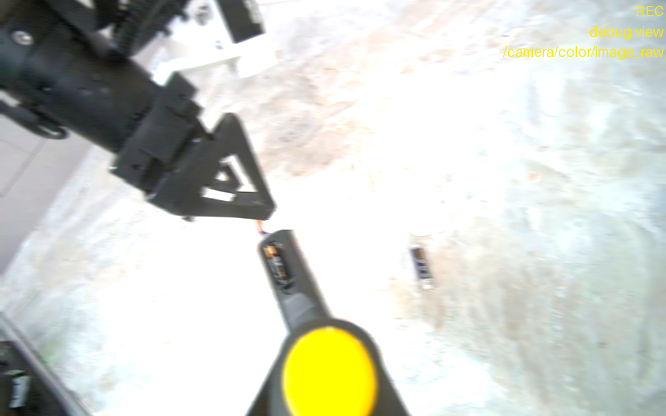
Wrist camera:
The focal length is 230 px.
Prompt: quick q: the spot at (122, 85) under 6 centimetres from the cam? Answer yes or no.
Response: No.

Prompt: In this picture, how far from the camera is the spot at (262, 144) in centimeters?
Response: Around 36.1 centimetres.

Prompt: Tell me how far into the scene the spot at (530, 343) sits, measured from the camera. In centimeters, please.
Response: Around 19.3 centimetres.

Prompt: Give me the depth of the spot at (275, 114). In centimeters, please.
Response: Around 37.5 centimetres.

